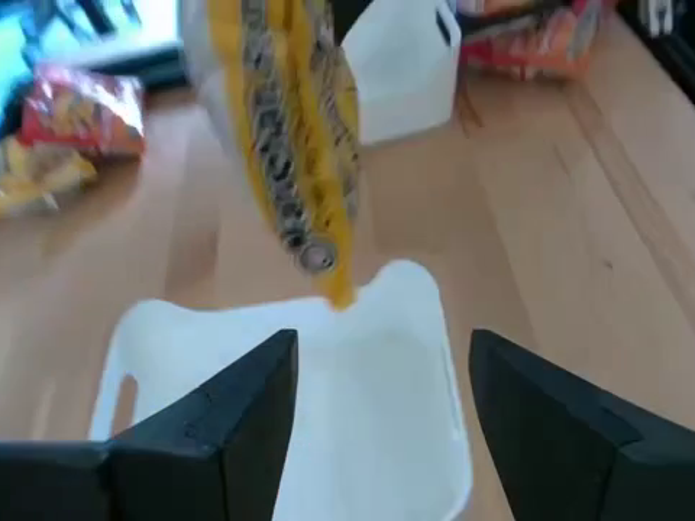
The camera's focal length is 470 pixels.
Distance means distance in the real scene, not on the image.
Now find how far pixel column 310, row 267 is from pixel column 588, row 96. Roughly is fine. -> Just about 391mm.
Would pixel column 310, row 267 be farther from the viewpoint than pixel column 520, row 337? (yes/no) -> no
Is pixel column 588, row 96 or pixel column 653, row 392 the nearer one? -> The closer one is pixel column 653, row 392.
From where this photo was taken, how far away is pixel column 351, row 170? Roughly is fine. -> The camera is 160mm from pixel column 351, row 170.
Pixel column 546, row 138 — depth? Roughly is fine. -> Looks like 414mm.
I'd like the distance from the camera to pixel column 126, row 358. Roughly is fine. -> About 299mm from the camera.
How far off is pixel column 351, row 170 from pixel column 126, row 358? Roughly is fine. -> 222mm or so.
